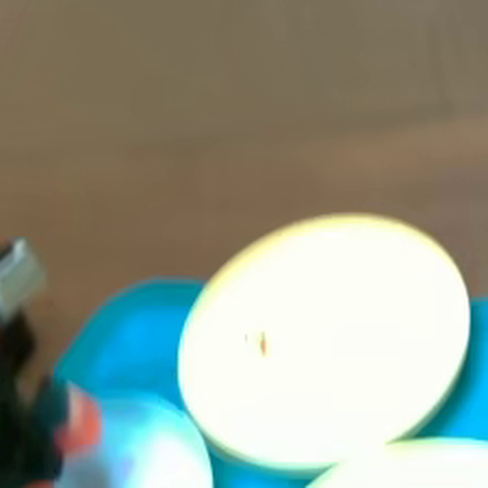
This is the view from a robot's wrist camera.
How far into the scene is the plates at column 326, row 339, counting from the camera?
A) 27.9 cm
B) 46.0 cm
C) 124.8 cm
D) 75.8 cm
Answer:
B
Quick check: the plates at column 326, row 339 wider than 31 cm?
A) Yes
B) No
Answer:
B
